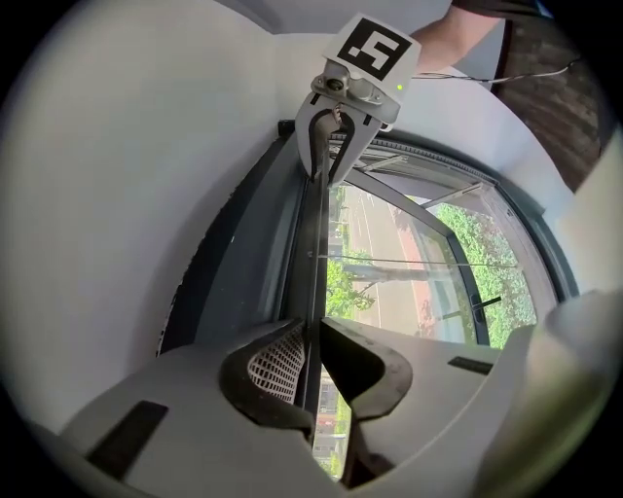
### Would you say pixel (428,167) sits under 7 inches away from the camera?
No

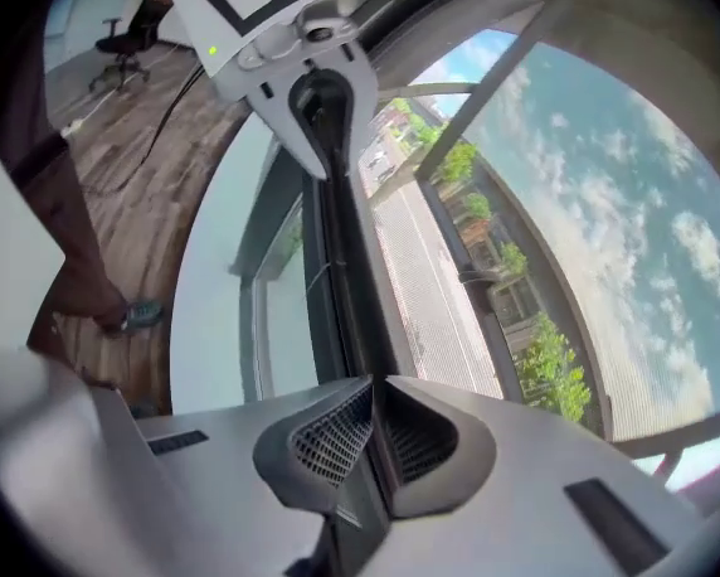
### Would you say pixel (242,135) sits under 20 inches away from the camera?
No

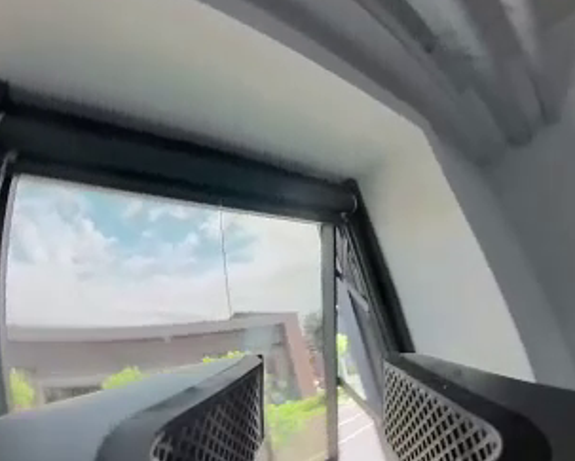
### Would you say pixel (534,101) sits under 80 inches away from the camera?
Yes

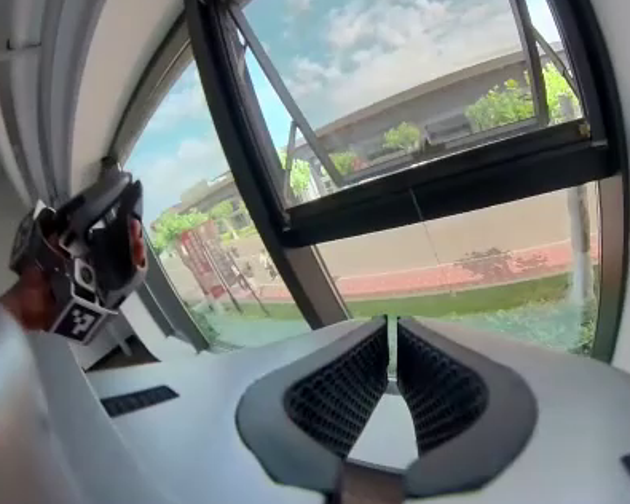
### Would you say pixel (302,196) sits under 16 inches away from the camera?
No

